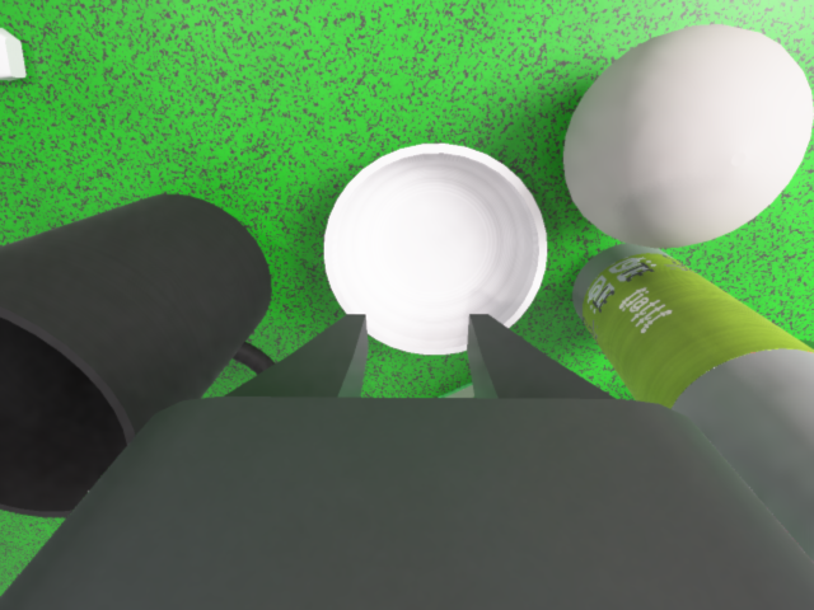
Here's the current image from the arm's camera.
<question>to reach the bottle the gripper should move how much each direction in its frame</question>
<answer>Approximately 7.8 cm to the right, 0.5 cm down and 1.0 cm back.</answer>
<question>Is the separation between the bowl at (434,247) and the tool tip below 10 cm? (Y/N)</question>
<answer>Y</answer>
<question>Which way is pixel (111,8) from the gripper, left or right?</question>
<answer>For pixel (111,8), it's left.</answer>
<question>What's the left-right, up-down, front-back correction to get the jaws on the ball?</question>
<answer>The ball is 7.0 cm to the right, 5.1 cm up and 1.5 cm forward.</answer>
